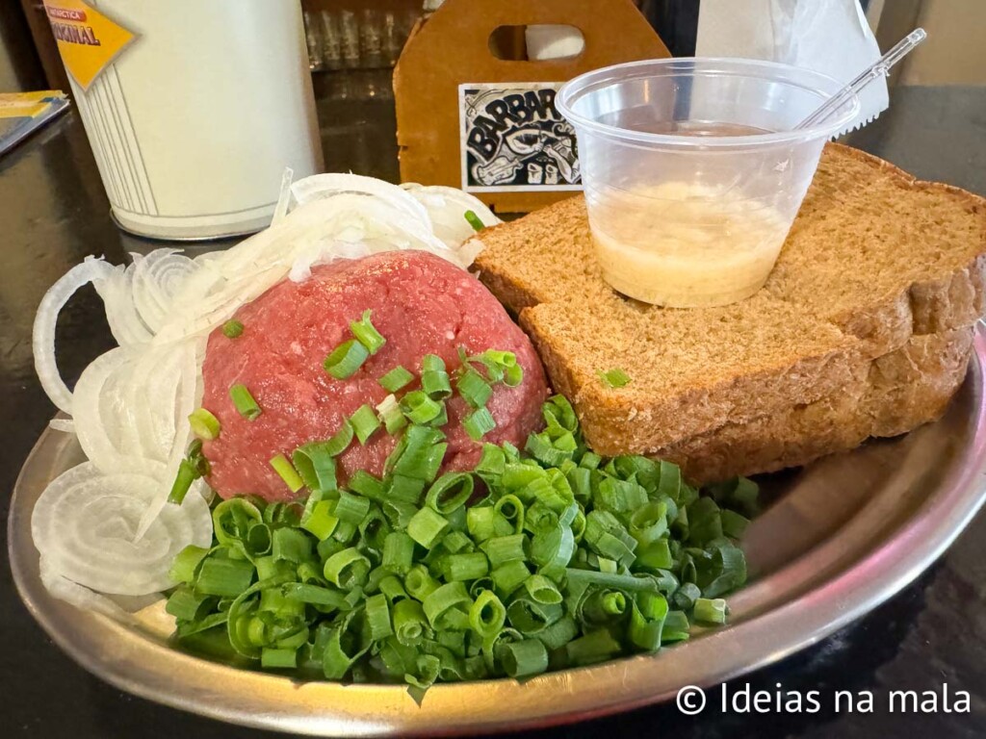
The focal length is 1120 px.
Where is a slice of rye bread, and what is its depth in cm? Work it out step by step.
Position in the image: (835, 414)
Edges: (685, 473), (969, 358)
Size in pixels = sqrt((969 - 685)^2 + (473 - 358)^2) = 306 px
Physical size ≈ 7.5 cm
Depth = focal length * physical size / size in pixels = 1120 * 7.5 / 306 = 27.5 cm
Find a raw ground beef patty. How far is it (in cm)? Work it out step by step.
Position in the image: (321, 399)
Edges: (202, 405), (512, 322)
Size in pixels = sqrt((512 - 202)^2 + (405 - 322)^2) = 321 px
Physical size ≈ 7.1 cm
Depth = focal length * physical size / size in pixels = 1120 * 7.1 / 321 = 24.8 cm
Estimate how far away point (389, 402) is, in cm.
23.8
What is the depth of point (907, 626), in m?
0.253
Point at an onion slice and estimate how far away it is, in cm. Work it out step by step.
Position in the image: (110, 529)
Edges: (31, 522), (210, 539)
Size in pixels = sqrt((210 - 31)^2 + (539 - 522)^2) = 180 px
Physical size ≈ 4.0 cm
Depth = focal length * physical size / size in pixels = 1120 * 4.0 / 180 = 24.9 cm
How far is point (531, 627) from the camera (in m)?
0.222
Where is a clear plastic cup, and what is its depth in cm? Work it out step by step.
Position in the image: (695, 170)
Edges: (604, 274), (792, 67)
Size in pixels = sqrt((792 - 604)^2 + (274 - 67)^2) = 280 px
Physical size ≈ 7.0 cm
Depth = focal length * physical size / size in pixels = 1120 * 7.0 / 280 = 28.0 cm
